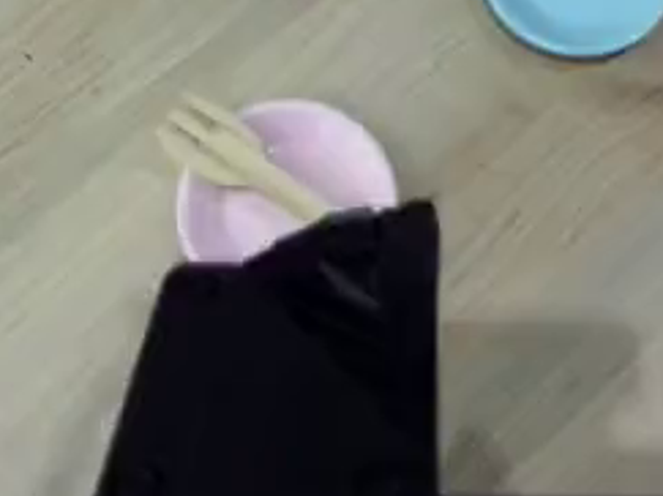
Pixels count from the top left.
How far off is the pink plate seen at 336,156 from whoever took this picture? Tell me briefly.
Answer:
The camera sees the pink plate seen at 336,156 at a depth of 14.5 inches.
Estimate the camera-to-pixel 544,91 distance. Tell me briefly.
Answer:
Pixel 544,91 sits 14.9 inches from the camera.
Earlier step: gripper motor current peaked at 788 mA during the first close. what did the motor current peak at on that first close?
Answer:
It peaked at 788 mA.
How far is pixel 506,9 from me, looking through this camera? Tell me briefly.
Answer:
In camera coordinates, pixel 506,9 has a depth of 14.7 inches.
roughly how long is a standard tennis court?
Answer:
About 23.8 m
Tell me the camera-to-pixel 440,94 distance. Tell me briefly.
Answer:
From where the picture was taken, pixel 440,94 is about 14.9 inches away.
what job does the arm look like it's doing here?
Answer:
Handling tableware on a table
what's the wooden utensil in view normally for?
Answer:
It's normally used for picking up and eating food.
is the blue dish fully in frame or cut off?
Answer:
It's cut off by the top edge of the image.
